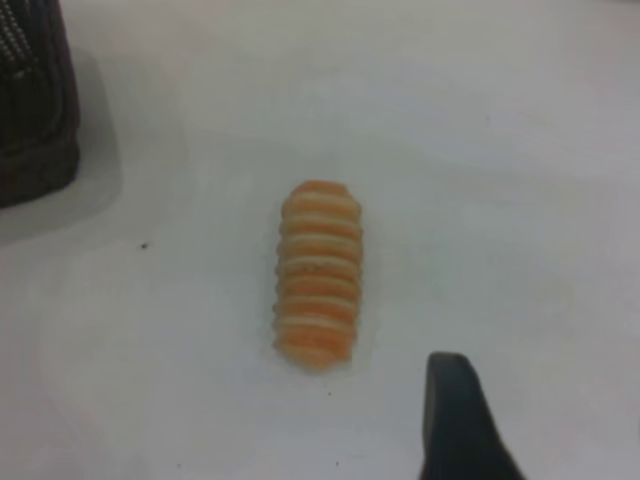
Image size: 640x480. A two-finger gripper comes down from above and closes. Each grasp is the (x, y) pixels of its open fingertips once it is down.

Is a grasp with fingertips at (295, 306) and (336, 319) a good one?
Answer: No

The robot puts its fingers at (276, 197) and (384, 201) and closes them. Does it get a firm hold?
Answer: No

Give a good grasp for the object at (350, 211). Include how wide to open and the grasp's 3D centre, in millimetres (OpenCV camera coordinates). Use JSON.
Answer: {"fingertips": [[262, 271], [375, 277]], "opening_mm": 85, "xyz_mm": [3, 22, 459]}

